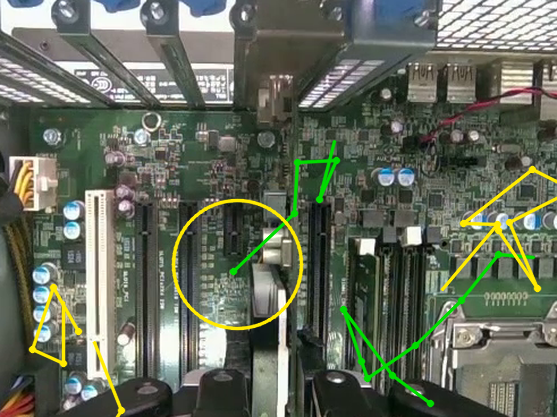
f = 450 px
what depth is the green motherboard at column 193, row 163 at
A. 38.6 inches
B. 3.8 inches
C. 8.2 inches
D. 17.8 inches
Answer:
C
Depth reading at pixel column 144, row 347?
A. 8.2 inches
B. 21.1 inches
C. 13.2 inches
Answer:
A
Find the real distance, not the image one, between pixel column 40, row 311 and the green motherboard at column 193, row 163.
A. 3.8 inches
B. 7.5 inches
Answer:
A
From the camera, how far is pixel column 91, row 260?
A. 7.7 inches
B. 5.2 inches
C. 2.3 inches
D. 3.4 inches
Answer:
A
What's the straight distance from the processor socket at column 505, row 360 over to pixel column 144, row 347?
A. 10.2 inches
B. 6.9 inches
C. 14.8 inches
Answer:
B
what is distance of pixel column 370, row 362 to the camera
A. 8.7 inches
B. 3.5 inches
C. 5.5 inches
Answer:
A
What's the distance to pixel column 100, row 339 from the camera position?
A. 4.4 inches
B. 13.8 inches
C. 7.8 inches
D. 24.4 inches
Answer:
C
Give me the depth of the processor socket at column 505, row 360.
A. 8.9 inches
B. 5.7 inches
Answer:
A
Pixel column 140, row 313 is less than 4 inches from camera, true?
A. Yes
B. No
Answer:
B
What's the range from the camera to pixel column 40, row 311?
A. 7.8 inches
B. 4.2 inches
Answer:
A
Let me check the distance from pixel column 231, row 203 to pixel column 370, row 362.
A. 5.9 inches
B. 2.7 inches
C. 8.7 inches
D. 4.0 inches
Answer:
D
